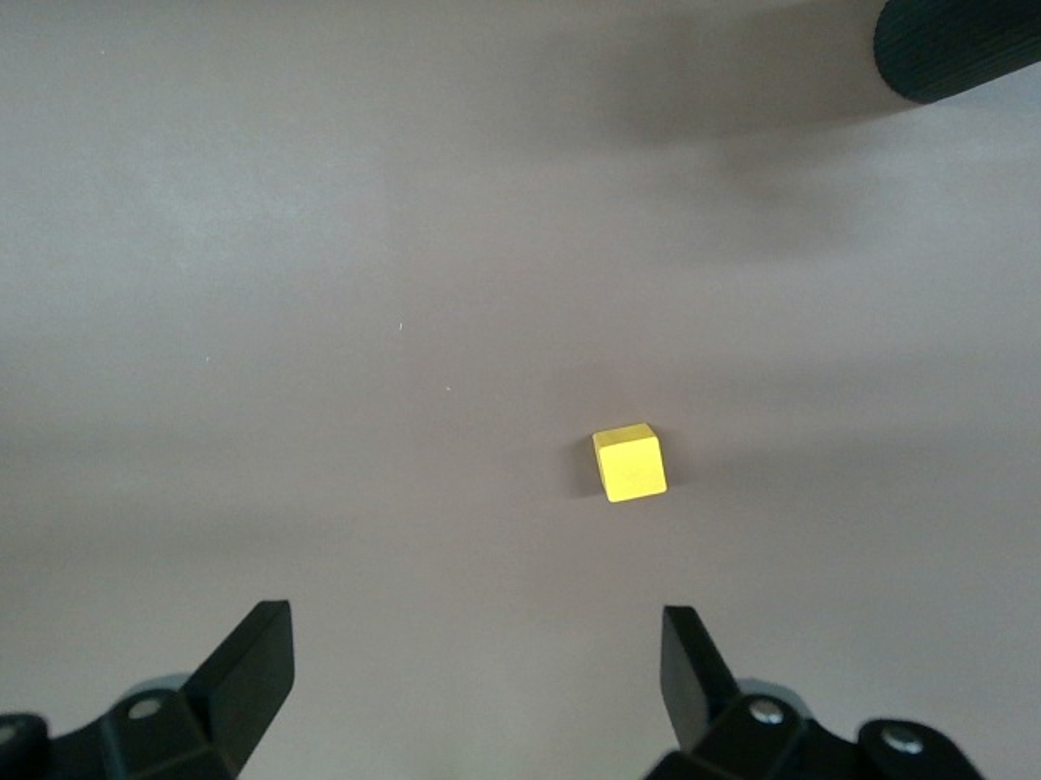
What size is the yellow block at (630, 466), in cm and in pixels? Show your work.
True span ≈ 6.0 cm
Edges: (622, 427), (637, 495)
Apparent span = sqrt((637 - 622)^2 + (495 - 427)^2) = 70 px
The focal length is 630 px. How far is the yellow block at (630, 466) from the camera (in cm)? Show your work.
Depth = focal length * true span / apparent span = 630 * 6.0 / 70 = 54.0 cm
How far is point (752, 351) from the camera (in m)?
0.55
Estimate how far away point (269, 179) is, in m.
0.52
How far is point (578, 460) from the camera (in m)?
0.57
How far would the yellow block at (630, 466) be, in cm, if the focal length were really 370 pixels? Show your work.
Depth = focal length * true span / apparent span = 370 * 6.0 / 70 = 31.7 cm
